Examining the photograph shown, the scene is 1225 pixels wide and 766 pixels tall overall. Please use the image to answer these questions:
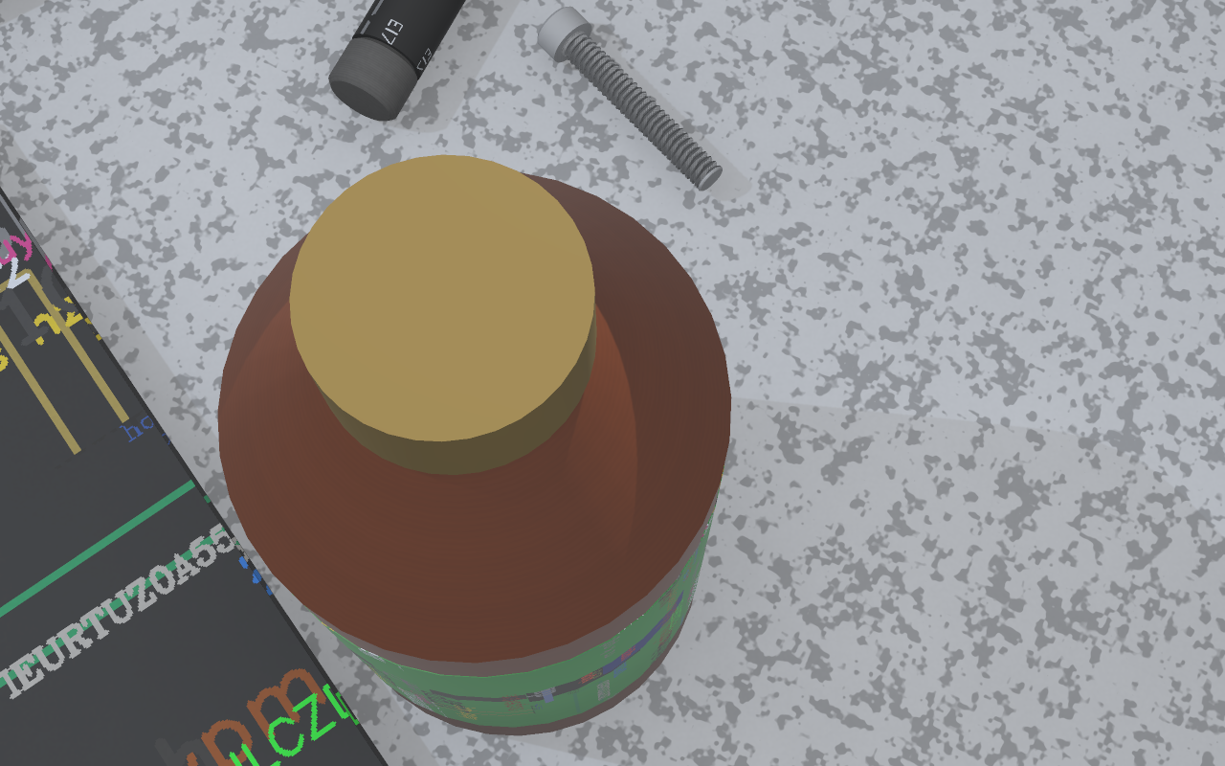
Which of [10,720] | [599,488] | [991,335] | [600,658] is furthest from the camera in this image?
[991,335]

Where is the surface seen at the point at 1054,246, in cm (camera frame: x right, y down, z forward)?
(7.9, -2.4, 29.9)

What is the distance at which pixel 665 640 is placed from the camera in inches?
9.90

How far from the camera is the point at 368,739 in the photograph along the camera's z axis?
0.273 meters

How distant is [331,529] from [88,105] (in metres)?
0.155

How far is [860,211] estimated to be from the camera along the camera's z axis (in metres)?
0.301

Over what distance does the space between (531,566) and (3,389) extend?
0.443 feet

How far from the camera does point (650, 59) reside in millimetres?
311

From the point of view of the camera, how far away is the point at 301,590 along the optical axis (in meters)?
0.192

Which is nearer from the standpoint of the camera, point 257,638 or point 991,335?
point 257,638

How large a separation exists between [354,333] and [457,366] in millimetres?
11

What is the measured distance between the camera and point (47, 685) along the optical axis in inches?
10.43

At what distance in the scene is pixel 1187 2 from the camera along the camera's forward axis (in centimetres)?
31.4

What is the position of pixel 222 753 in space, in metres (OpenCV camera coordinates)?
(-0.061, 0.058, 0.262)

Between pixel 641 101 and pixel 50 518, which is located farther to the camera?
pixel 641 101

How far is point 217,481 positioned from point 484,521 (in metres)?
0.121

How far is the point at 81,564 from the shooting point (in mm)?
271
